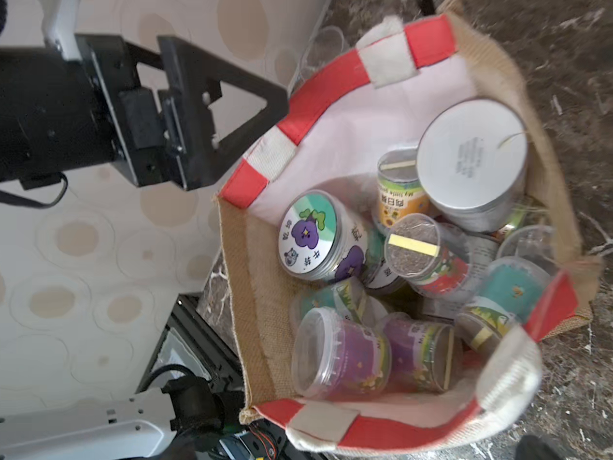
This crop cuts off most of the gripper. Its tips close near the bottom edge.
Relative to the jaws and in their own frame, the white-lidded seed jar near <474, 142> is 9.1 centimeters to the right, 5.8 centimeters up and 20.6 centimeters forward.
